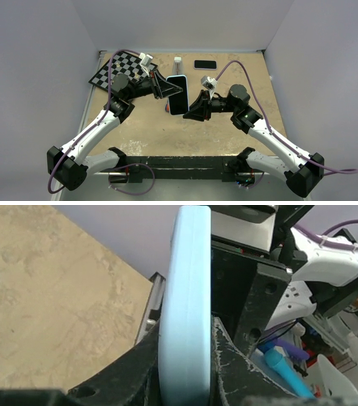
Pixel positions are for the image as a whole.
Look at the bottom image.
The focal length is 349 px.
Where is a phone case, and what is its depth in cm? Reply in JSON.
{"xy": [185, 311], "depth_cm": 8.9}
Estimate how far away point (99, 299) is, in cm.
67.3
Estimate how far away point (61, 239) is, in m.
0.70
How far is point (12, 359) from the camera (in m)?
0.48
